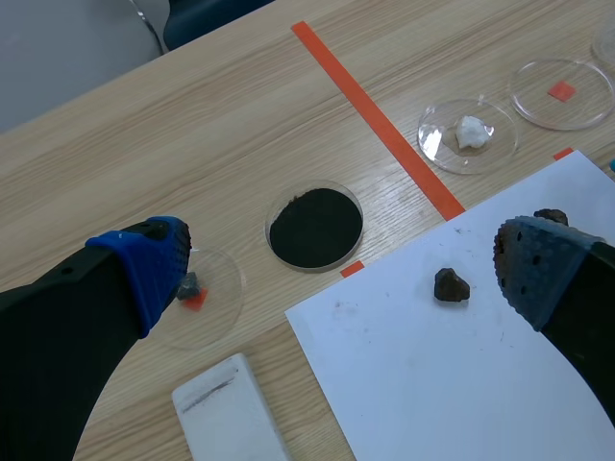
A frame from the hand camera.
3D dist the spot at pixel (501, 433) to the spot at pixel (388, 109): 30.2 cm.
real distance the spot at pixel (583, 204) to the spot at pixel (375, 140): 18.8 cm.
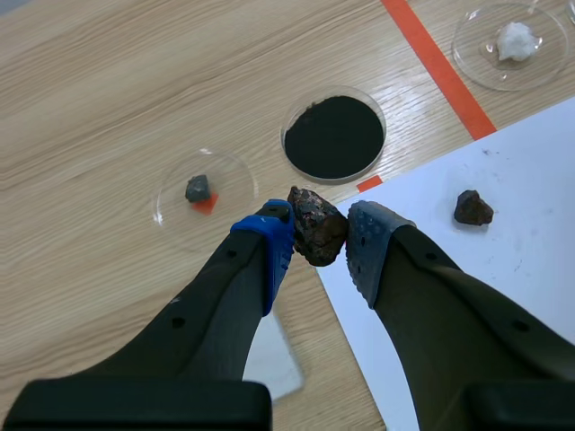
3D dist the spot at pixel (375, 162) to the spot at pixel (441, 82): 9.7 cm.
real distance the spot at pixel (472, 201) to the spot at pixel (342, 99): 13.9 cm.
